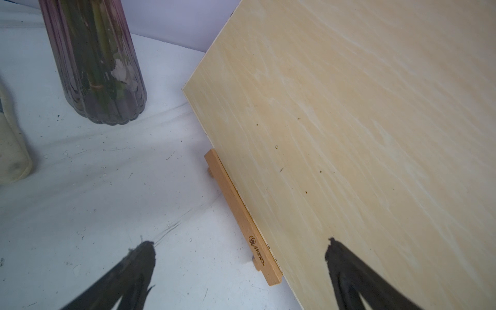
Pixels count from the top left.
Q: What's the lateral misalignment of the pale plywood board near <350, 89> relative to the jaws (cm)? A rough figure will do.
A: 10 centimeters to the right.
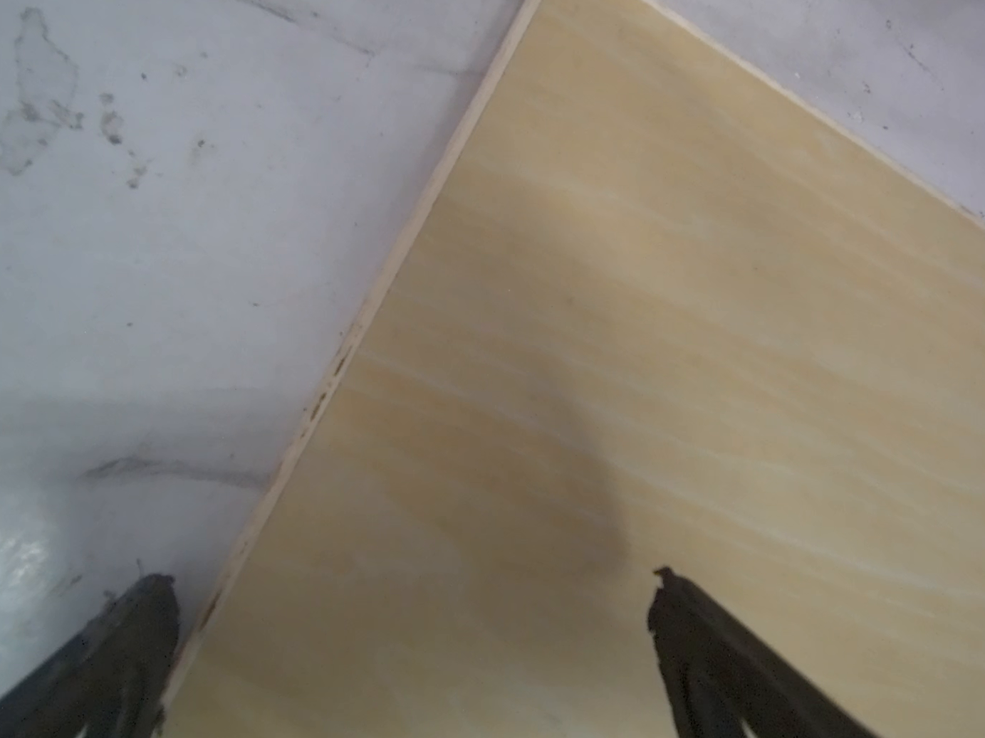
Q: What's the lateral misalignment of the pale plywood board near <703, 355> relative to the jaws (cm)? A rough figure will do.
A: 7 centimeters to the right.
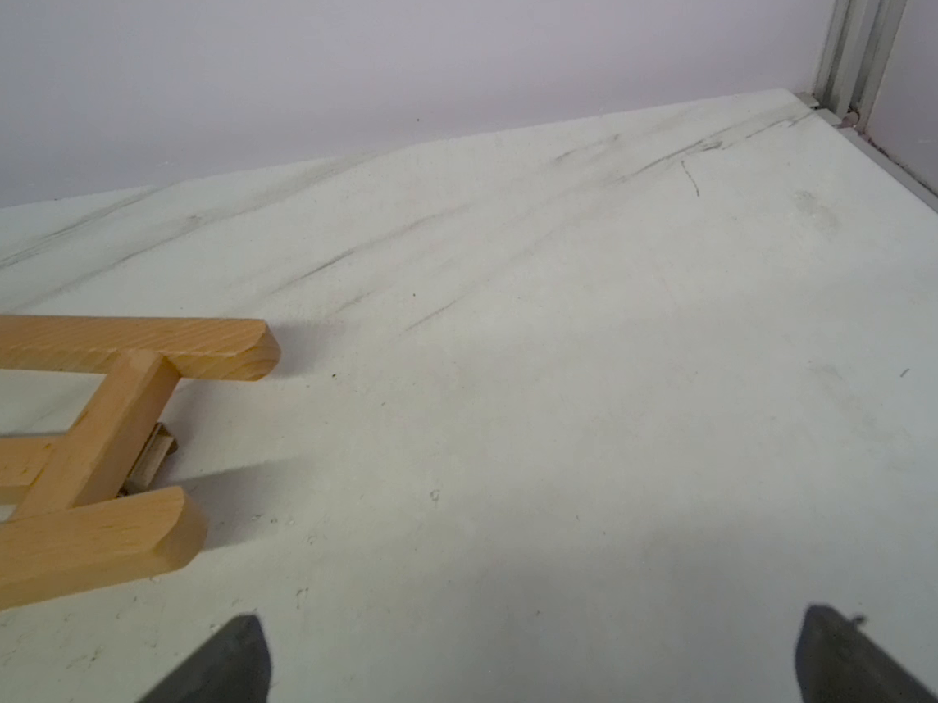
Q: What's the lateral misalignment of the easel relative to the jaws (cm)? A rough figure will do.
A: 12 centimeters to the left.
